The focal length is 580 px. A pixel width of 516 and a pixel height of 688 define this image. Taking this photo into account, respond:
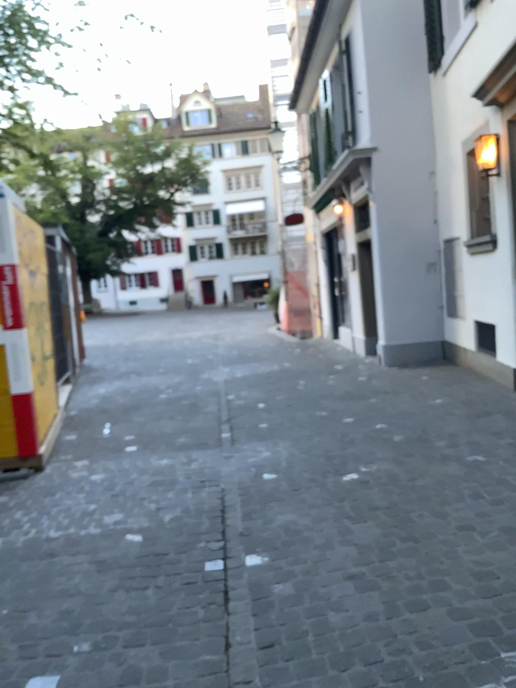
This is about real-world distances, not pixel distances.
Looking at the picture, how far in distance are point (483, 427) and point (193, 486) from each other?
2.19m

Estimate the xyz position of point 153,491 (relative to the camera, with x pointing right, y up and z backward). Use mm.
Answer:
(-689, -1033, -3857)

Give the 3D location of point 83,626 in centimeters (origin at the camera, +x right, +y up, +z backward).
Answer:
(-70, -117, -234)

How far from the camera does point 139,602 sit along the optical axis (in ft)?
8.18

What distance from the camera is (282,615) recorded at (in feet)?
7.54

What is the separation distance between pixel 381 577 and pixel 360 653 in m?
0.49

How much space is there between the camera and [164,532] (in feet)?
10.5

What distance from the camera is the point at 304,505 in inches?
132

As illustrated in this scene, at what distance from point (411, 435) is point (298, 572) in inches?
79.7

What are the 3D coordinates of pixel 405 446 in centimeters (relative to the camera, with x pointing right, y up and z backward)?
(106, -78, -413)

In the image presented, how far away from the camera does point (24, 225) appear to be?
473 cm

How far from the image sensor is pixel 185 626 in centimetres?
230

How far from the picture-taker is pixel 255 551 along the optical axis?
286 centimetres

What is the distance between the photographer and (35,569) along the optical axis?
2.87 m

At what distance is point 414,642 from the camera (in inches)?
79.1

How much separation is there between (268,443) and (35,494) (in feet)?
6.02

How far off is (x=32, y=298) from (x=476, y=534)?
3.79 m
